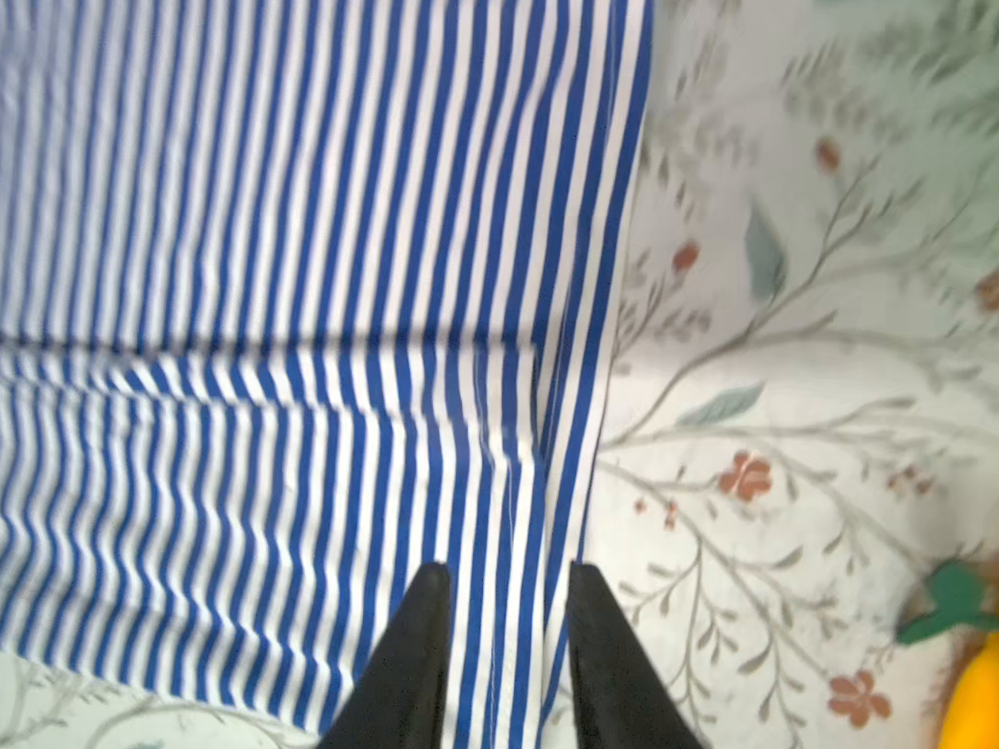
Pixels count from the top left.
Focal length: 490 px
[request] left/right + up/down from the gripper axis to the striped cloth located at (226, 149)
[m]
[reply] 0.100 m to the left / 0.061 m up.
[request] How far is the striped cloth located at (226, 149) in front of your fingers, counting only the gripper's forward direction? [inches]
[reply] 4.5 in.
